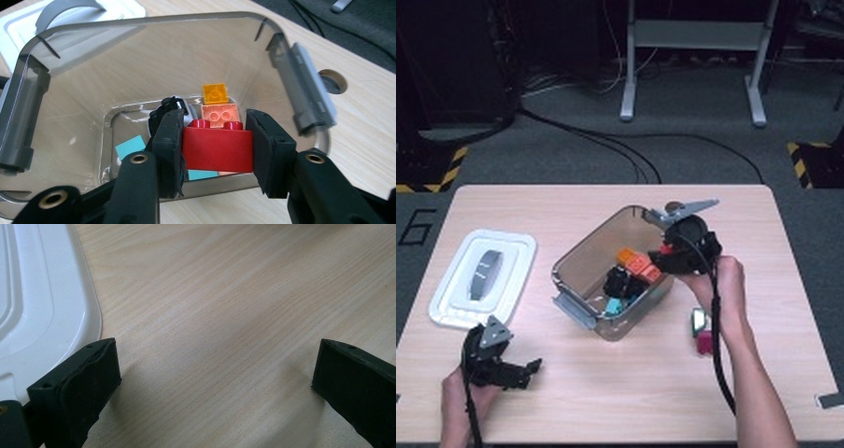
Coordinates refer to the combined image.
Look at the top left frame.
(1) If I'm looking through this camera, how far away is the orange brick located at (220, 113)?
Solution: Roughly 26.5 cm
(2) Say how far the spot at pixel (351, 164) is from the red brick located at (216, 149).
Solution: Roughly 26.8 cm
(3) Tell me the depth offset from the red brick located at (216, 149) to the spot at pixel (202, 30).
Solution: Roughly 12.0 cm
(4) Relative to the camera, is the spot at pixel (57, 147) nearer than the spot at pixel (298, 100)?
Solution: No
(5) What's the z-distance of the spot at pixel (305, 68) from the camera?
Solution: Roughly 18.8 cm
(6) Find the depth of the spot at pixel (81, 86).
Solution: Roughly 23.3 cm
(7) How far into the scene is the spot at pixel (123, 171), counting from the camera?
Solution: Roughly 6.3 cm
